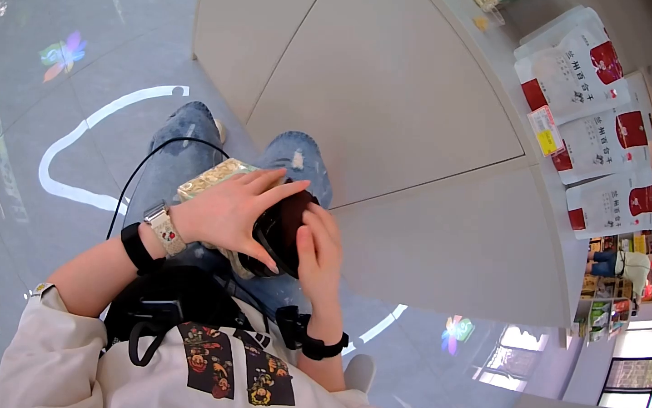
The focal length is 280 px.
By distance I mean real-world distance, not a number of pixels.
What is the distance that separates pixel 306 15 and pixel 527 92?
42.5cm

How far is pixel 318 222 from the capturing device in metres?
0.328

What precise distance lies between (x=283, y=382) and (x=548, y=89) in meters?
0.536

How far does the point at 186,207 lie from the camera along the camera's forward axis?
280 mm

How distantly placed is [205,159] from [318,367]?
39.3 cm

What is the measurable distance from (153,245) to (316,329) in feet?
0.724

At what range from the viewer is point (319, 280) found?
1.024 feet

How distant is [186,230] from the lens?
0.892 feet

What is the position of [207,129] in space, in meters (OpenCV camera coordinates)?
(-0.226, -0.144, 0.492)

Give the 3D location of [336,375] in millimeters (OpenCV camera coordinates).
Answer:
(19, 244, 344)

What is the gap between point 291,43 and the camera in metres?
0.545

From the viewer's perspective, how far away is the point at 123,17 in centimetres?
87.5

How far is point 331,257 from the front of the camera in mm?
321

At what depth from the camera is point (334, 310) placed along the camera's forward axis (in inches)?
13.10

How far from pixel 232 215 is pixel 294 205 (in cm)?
7.5

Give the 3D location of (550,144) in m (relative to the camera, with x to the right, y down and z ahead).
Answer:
(0.344, -0.088, 0.315)

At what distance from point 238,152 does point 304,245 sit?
0.783m

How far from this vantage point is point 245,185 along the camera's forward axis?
12.78 inches
